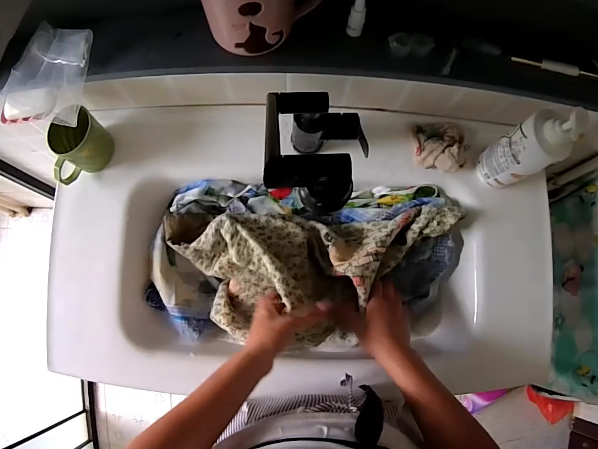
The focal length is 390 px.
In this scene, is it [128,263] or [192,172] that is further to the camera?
[192,172]

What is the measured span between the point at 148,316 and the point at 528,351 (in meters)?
0.667

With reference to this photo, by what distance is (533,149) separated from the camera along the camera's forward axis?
44.2 cm

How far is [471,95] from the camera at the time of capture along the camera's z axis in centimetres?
53.7

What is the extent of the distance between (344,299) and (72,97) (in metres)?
0.548

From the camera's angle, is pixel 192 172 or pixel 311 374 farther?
pixel 192 172

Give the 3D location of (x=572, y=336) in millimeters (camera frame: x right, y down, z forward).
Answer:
(682, 289, 756)

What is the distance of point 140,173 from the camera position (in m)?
0.613

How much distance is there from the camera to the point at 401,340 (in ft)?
1.635

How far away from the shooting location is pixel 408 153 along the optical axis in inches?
23.88

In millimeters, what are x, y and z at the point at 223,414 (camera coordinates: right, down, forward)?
(-87, 217, 395)

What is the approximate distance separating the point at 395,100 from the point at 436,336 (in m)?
0.403

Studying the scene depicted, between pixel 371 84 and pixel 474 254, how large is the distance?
32.7 cm

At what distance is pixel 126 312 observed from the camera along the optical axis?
1.861ft

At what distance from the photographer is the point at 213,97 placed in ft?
1.871

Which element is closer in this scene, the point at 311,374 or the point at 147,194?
the point at 311,374

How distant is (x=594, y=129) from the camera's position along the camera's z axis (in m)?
0.479

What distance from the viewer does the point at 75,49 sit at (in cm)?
33.4

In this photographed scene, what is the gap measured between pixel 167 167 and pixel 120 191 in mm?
91

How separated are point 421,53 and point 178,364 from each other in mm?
539

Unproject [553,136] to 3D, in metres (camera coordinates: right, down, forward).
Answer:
(0.328, -0.112, 0.408)
